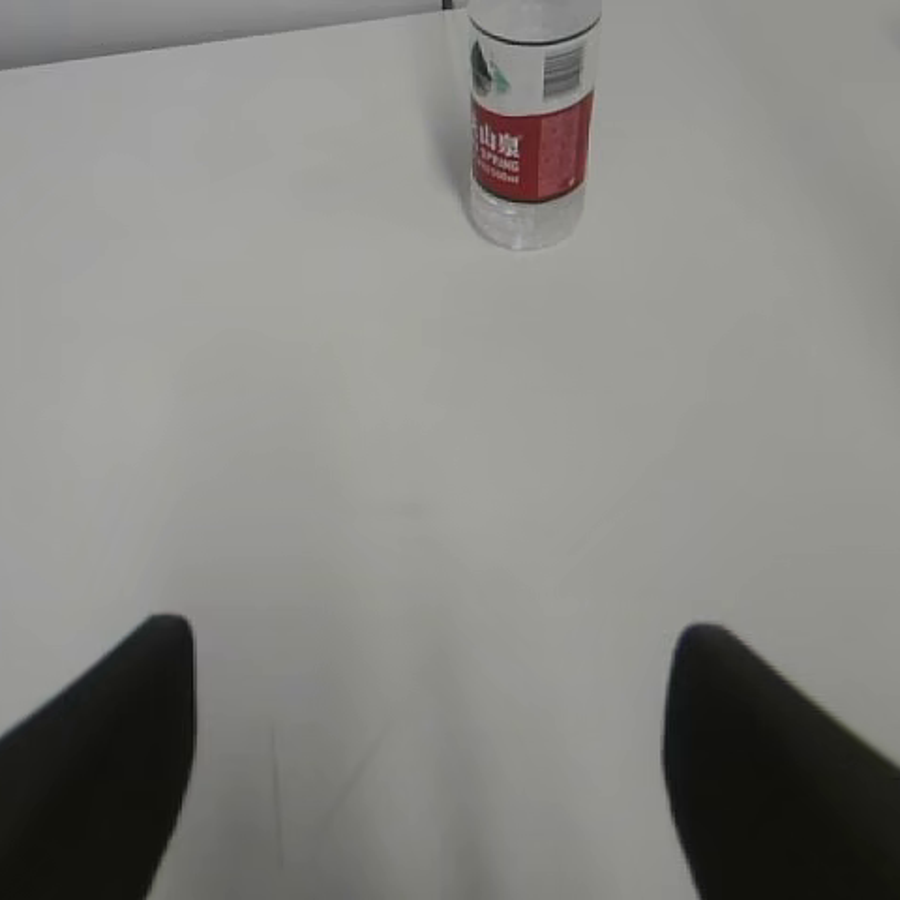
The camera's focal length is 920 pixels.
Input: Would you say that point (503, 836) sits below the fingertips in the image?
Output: Yes
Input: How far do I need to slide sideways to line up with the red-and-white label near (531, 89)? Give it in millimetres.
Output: Right 45 mm
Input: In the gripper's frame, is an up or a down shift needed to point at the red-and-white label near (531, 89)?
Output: Up
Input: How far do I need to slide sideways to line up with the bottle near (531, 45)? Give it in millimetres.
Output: Right 43 mm
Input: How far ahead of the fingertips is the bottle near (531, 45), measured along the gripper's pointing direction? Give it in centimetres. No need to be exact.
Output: Around 34 cm
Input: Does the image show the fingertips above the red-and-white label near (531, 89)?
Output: No
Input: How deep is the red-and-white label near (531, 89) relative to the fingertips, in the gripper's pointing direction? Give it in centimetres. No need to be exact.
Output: Around 35 cm
